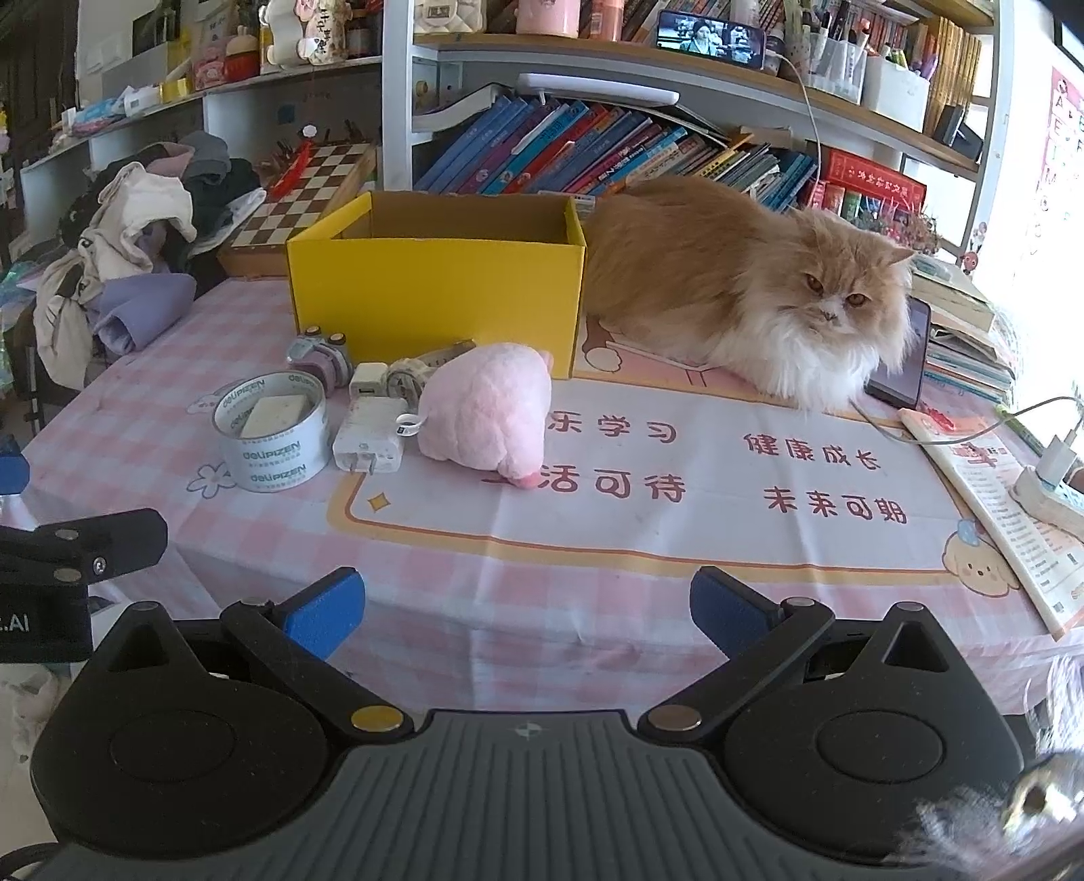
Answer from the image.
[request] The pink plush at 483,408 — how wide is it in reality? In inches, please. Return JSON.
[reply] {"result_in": 3.0}
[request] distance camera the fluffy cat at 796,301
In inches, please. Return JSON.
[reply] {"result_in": 15.4}
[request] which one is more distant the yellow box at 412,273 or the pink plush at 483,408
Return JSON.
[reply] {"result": "yellow box"}
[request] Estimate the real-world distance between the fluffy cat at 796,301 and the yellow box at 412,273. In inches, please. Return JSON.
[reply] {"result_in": 13.0}
